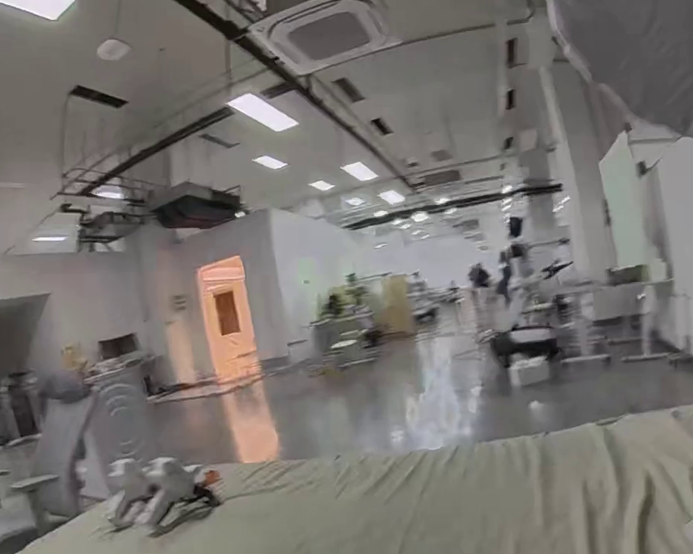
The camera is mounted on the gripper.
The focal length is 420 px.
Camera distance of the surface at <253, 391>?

5.93 m

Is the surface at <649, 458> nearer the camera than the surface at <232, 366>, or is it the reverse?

the surface at <649, 458>

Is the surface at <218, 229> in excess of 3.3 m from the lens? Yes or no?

yes

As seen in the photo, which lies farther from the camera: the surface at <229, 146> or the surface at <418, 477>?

the surface at <229, 146>

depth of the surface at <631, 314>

4.29 m

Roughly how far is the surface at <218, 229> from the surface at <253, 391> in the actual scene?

3.59 m

